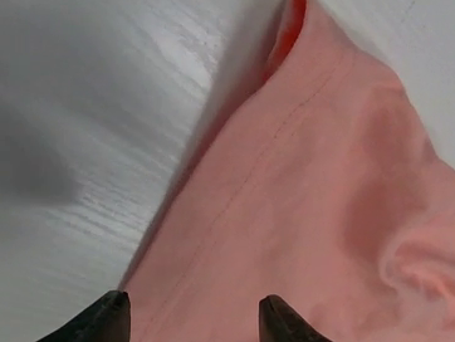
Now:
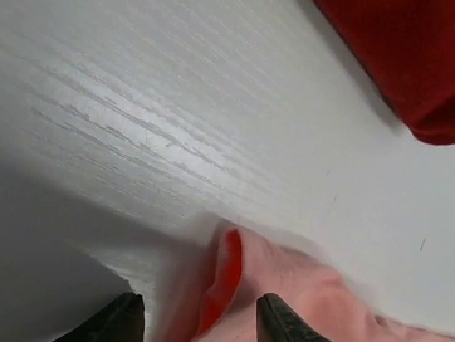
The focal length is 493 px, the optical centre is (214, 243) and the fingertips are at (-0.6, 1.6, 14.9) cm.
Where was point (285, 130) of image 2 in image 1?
out of view
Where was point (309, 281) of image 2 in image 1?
[371, 75]
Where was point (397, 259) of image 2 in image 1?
out of view
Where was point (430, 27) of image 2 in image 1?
out of view
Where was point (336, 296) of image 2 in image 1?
[396, 108]
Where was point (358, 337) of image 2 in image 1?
[414, 156]
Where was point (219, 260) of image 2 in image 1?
[282, 23]
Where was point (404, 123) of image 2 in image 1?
out of view
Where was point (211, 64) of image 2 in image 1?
out of view
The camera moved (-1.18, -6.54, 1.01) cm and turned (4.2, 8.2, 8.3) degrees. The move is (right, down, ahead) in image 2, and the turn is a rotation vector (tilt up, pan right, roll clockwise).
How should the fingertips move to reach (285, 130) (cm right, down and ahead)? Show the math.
Match in image 1: out of view, so can't triangulate
Depth by eye ≈ 15.6 cm
Right of the camera = (x − centre x) × depth / focal length = (285 − 214) × 15.6 / 493 = 2.2 cm
Down from the camera = (y − centre y) × depth / focal length = (130 − 243) × 15.6 / 493 = -3.6 cm
Offset = (right, down, depth) − fingertips = (2.2, -3.6, 15.6) − (-0.6, 1.6, 14.9) = (2.8, -5.2, 0.7) cm
Would closing now pinch that exact spot? no
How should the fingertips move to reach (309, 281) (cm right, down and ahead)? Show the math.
Match in image 1: (371, 75)
Lens distortion: small
Corrected for the turn = (371, 75) rotated by (-4.2, -8.2, -8.3) degrees = (272, 104)
Parallax in y = 104 − 281 = -177 px
Pixels from centre = 104 − 243 = -139 px
Depth = (focal length × move down − pixels from centre × move ahead) / parallax = (493 × (-6.54) − (-139) × 1.01) / (-177) = (-3224.22 − (-140.39)) / (-177) = -3083.83 / (-177) = 17.4 cm
Right of the camera = (x − centre x) × depth / focal length = (309 − 214) × 17.4 / 493 = 3.4 cm
Down from the camera = (y − centre y) × depth / focal length = (281 − 243) × 17.4 / 493 = 1.3 cm
Offset = (right, down, depth) − fingertips = (3.4, 1.3, 17.4) − (-0.6, 1.6, 14.9) = (4.0, -0.3, 2.5) cm
Would closing now pinch that exact spot? no
